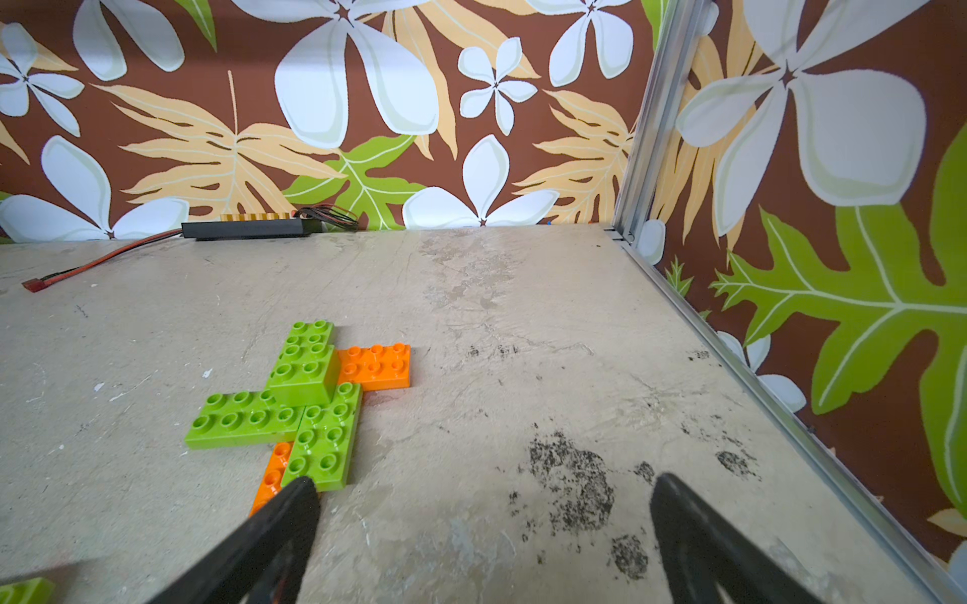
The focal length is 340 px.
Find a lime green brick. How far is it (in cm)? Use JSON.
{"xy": [320, 458], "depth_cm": 18.8}
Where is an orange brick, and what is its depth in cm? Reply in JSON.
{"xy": [374, 368], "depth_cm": 24.3}
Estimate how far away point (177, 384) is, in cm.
25.3
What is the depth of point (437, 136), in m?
0.44
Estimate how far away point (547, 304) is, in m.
0.34
